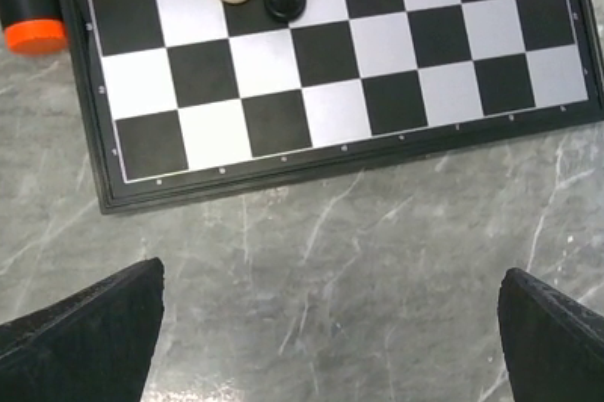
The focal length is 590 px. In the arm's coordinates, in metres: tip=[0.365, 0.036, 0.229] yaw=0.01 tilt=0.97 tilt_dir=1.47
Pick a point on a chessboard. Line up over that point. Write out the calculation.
Chessboard: at (310, 6)
Going straight down, the gripper lands at: (288, 261)
Offset right in the picture ≈ 0.008 m
Offset up in the picture ≈ 0.150 m
Picture right, in the arm's axes = (cos(yaw), sin(yaw)) = (cos(0.01), sin(0.01)) = (1.000, 0.010)
Picture up, in the arm's axes = (-sin(yaw), cos(yaw)) = (-0.010, 1.000)
Move = offset right · picture right + offset up · picture up = 0.008 · (1.000, 0.010) + 0.150 · (-0.010, 1.000) = (0.007, 0.150) m
Goal = tip + move = (0.365, 0.036) + (0.007, 0.150) = (0.372, 0.186) m
Distance to move = √(0.007² + 0.150²) = 0.150 m
Already lined up (within 0.02 m)? 0.150 ≥ 0.02, so no
